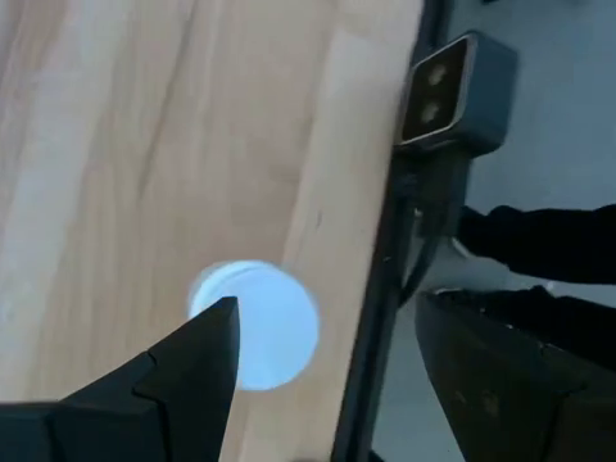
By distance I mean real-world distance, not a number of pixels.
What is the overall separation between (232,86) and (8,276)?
0.416 feet

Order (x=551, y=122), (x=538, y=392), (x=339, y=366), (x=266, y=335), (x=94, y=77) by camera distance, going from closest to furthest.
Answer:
(x=538, y=392) < (x=266, y=335) < (x=94, y=77) < (x=339, y=366) < (x=551, y=122)

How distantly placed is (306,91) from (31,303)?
0.511 ft

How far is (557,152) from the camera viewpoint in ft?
4.718

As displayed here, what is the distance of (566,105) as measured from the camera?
1.457 metres

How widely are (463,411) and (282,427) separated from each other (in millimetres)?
133

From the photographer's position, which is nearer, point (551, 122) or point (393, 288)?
point (393, 288)

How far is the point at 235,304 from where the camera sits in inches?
3.91

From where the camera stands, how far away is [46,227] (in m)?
0.167

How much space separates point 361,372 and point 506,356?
0.147 meters

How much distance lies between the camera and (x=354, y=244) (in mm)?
211

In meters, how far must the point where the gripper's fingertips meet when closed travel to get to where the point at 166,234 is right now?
0.101

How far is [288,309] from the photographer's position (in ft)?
0.409

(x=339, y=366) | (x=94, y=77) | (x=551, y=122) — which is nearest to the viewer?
(x=94, y=77)

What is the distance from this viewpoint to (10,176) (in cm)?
16.4

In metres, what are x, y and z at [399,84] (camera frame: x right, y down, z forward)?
(0.048, -0.078, 0.223)

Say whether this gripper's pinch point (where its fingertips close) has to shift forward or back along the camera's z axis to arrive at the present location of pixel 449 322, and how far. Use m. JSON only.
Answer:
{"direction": "back", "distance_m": 0.022}

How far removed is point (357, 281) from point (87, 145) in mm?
140

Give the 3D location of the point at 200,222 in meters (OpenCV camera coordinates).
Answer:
(-0.049, -0.004, 0.188)

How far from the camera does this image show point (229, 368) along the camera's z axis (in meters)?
0.091

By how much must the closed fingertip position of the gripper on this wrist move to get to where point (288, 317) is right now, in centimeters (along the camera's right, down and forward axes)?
(-1.1, 0.6, 1.5)

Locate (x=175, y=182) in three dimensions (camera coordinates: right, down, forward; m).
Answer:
(-0.060, -0.022, 0.185)

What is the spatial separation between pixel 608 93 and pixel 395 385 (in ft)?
5.753

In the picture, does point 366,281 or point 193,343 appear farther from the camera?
point 366,281

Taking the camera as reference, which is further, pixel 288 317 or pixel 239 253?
pixel 239 253

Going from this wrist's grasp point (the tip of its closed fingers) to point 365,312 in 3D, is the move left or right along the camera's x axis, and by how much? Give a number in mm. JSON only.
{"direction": "right", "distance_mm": 24}

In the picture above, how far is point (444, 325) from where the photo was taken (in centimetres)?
9.0
